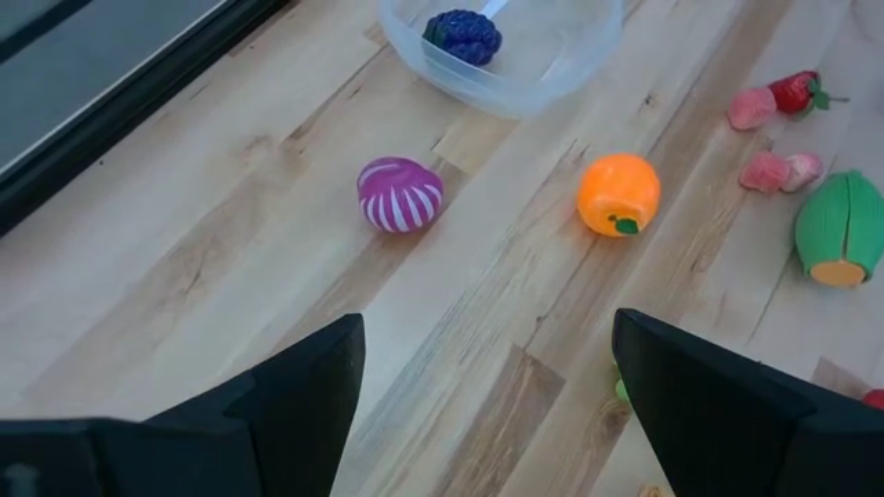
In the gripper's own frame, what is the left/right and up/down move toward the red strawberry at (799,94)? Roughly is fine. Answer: 26 centimetres right and 5 centimetres up
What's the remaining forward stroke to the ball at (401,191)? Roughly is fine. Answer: approximately 17 centimetres
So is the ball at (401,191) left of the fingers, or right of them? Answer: left
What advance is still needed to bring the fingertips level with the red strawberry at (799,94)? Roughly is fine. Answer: approximately 27 centimetres
